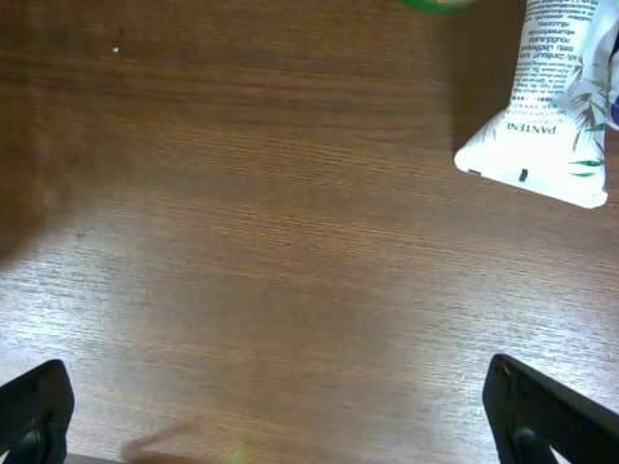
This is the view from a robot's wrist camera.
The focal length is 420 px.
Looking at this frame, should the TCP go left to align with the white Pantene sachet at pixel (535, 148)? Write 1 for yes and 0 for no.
0
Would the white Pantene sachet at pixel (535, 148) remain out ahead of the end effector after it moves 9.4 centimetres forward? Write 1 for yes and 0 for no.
1
